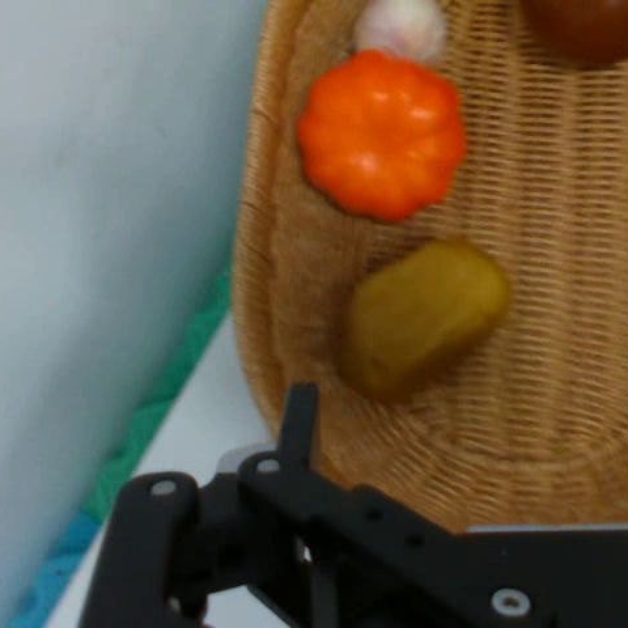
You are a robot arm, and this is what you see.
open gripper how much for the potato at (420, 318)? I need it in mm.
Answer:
60 millimeters or so.
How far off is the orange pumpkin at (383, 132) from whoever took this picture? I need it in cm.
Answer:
About 38.0 centimeters from the camera.
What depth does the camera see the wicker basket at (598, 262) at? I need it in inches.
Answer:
Somewhere near 16.0 inches.
